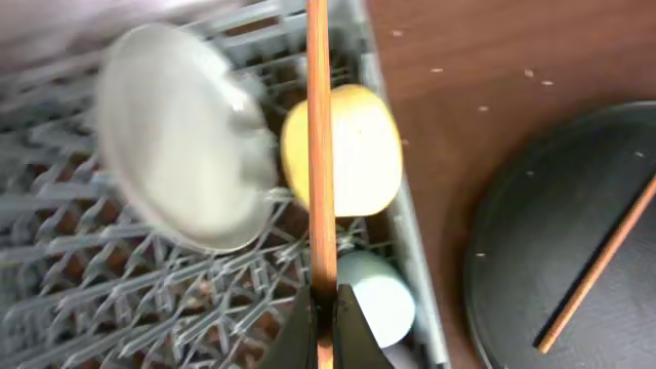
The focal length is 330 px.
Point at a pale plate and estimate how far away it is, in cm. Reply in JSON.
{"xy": [185, 154], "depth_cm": 26.0}
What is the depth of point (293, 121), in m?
0.280
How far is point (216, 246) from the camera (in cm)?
25.1
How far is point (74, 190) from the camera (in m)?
0.387
